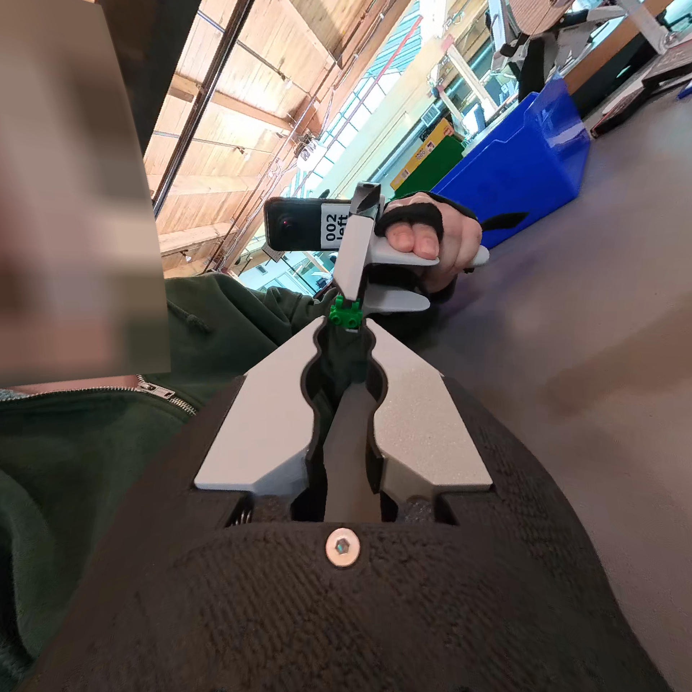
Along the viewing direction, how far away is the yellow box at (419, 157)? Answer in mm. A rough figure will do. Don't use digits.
One thousand forty-eight millimetres
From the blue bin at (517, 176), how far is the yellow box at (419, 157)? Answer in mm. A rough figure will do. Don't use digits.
Eight hundred ninety-one millimetres
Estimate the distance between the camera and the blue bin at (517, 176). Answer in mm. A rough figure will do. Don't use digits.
Three hundred fourteen millimetres
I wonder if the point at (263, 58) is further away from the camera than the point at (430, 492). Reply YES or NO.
YES
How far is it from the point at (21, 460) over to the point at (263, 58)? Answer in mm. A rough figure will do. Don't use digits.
Five thousand three hundred ninety-six millimetres
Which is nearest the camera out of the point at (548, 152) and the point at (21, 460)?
The point at (21, 460)
